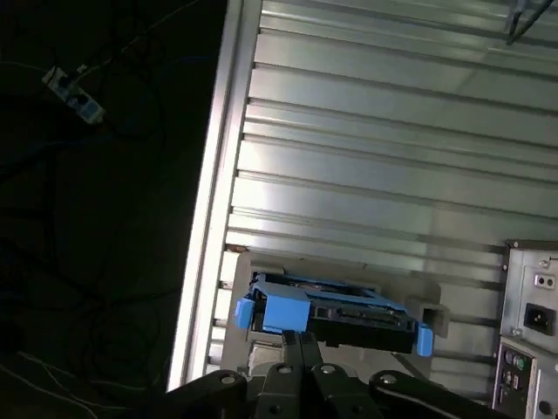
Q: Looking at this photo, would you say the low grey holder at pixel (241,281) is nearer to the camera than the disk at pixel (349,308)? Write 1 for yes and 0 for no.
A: 0
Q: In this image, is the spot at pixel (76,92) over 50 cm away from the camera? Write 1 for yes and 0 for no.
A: 1
